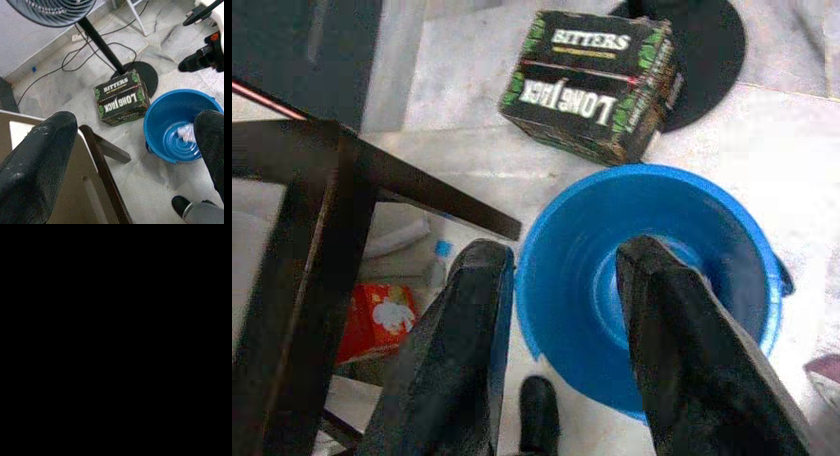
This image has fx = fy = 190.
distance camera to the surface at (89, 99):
42.6 inches
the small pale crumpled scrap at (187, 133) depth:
31.7 inches
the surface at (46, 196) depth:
2.7 inches
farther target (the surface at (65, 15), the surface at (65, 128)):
The surface at (65, 15)
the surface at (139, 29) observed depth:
44.7 inches
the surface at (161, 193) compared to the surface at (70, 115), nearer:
The surface at (70, 115)
